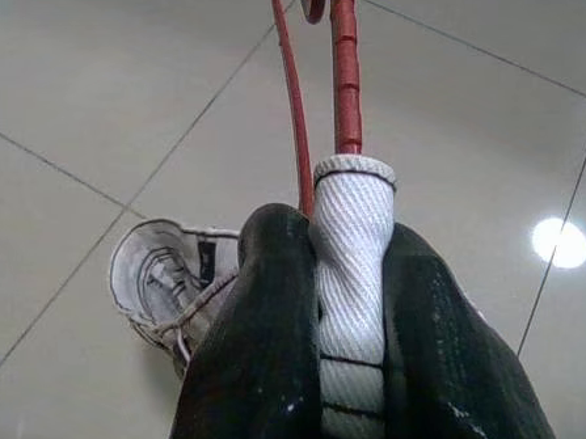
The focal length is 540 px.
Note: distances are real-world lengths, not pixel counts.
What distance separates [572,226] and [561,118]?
19.2 cm

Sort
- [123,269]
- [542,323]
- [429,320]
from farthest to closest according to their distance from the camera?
[542,323] > [123,269] > [429,320]

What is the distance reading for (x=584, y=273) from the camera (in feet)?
2.510

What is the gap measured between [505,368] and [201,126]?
80.8cm

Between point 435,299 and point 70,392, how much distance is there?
0.708m

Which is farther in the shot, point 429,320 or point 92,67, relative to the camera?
point 92,67

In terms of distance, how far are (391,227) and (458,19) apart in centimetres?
96.9

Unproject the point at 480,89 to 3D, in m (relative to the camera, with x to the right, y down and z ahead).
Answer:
(0.316, -0.219, 0.880)

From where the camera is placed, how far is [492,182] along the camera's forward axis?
0.817 m

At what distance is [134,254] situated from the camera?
0.587 meters

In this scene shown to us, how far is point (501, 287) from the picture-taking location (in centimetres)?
75.2

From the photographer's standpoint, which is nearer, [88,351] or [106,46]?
[88,351]

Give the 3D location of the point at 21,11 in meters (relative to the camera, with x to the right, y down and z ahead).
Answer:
(-0.475, -0.365, 0.905)

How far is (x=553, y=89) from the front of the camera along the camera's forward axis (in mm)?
884

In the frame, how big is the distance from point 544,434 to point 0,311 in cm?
78.1

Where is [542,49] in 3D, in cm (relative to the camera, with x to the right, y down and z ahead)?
(43.8, -30.0, 91.2)

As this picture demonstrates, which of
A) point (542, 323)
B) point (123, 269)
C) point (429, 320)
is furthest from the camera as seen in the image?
point (542, 323)

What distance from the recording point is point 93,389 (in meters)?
0.678

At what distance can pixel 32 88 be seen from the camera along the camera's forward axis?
0.850 m

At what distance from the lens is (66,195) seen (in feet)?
2.564

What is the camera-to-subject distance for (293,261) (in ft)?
0.230

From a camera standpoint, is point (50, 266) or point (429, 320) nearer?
point (429, 320)

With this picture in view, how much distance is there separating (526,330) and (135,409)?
0.525 metres
